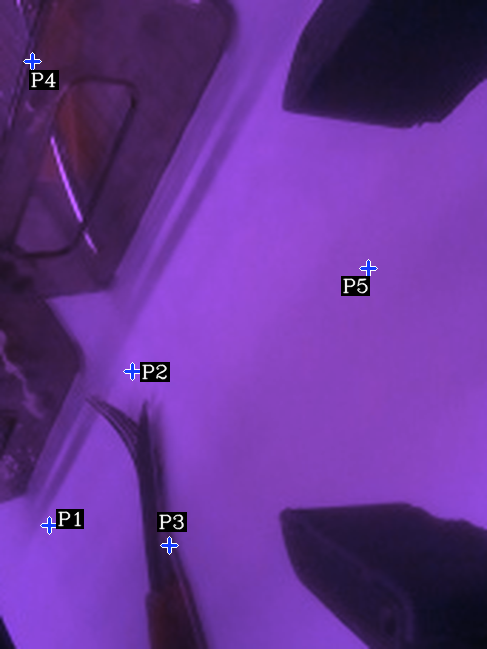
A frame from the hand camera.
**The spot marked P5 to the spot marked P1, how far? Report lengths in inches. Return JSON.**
{"result_in": 12}

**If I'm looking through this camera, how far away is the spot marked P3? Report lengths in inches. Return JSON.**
{"result_in": 12}

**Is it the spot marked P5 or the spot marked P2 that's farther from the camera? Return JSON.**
{"result": "spot marked P2"}

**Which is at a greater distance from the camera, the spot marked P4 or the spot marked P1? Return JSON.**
{"result": "spot marked P1"}

